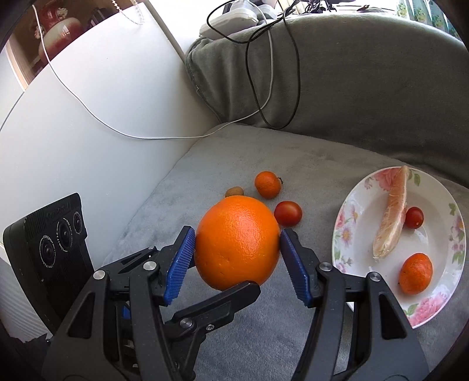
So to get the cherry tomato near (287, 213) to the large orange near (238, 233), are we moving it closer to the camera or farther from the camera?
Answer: closer
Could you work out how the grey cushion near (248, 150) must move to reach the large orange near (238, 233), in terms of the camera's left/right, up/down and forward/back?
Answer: left 0.022 m / down 0.093 m / back 0.219 m
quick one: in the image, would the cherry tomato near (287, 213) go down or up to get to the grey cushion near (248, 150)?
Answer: up
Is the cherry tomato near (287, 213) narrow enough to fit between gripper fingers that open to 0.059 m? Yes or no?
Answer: yes
